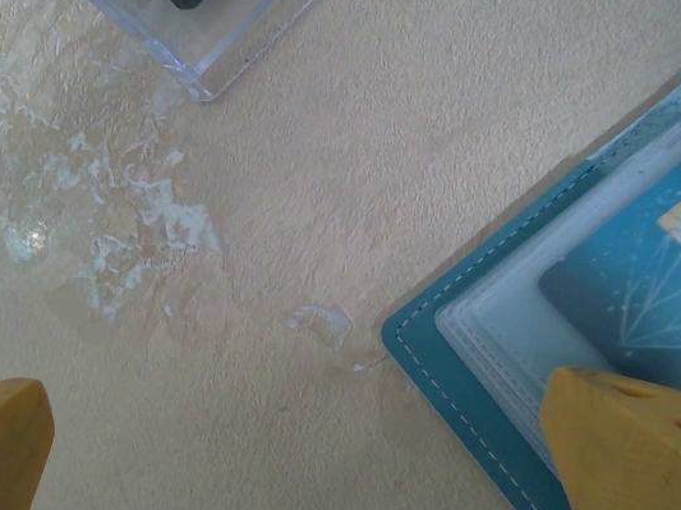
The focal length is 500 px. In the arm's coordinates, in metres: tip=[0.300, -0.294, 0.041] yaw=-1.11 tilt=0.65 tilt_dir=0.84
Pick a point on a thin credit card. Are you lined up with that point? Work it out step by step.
Thin credit card: pixel (626, 286)
Going straight down, the gripper lands at: (319, 372)
Gap right in the image ≈ 0.060 m
Gap up in the image ≈ 0.020 m
Image right, in the arm's axes = (cos(yaw), sin(yaw)) = (cos(-1.11), sin(-1.11)) = (0.445, -0.896)
Image up, in the arm's axes = (-sin(yaw), cos(yaw)) = (0.896, 0.445)
Move = gap right · image right + gap up · image up = 0.060 · (0.445, -0.896) + 0.020 · (0.896, 0.445) = (0.045, -0.045) m
Goal = tip + move = (0.300, -0.294) + (0.045, -0.045) = (0.345, -0.339) m
Length of the move = √(0.045² + (-0.045)²) = 0.064 m
Lined up (within 0.02 m)? 0.064 ≥ 0.02, so no
